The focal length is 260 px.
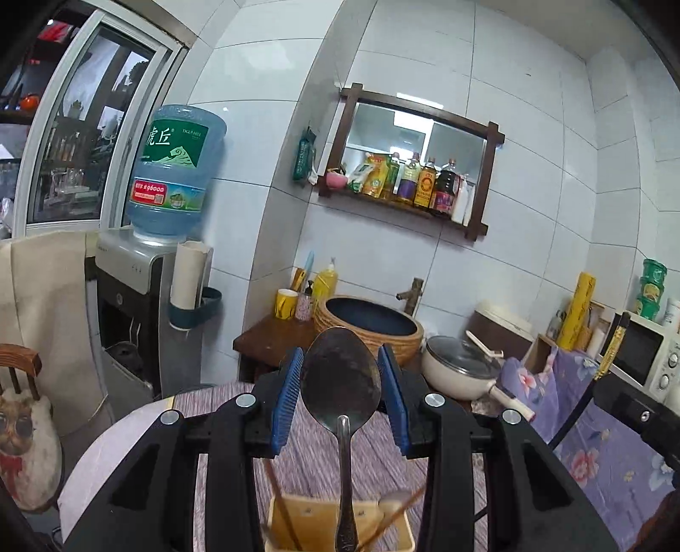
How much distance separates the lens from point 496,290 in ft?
3.451

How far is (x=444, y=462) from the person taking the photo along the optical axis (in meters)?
0.049

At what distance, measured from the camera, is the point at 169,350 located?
0.661 metres

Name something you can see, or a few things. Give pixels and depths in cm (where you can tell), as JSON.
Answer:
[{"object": "water dispenser", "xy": [140, 306]}, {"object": "cream utensil caddy", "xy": [297, 518]}, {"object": "metal spoon", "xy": [340, 382], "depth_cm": 10.3}]

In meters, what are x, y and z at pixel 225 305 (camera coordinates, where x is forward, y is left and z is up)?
(0.821, 0.389, -0.099)

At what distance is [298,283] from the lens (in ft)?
3.645

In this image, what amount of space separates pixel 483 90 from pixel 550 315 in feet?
3.926

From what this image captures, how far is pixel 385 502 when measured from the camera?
191 mm

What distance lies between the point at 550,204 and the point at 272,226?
4.183 feet

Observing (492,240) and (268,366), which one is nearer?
(268,366)

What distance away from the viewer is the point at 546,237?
96.8 centimetres

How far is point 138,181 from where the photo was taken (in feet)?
1.748

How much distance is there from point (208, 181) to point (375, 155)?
25.98 inches

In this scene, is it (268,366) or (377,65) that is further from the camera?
(377,65)

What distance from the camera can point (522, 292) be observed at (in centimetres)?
103.0

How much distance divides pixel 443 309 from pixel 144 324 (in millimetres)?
1142

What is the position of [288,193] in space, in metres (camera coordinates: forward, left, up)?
(0.880, 0.183, 0.291)

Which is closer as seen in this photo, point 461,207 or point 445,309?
point 461,207
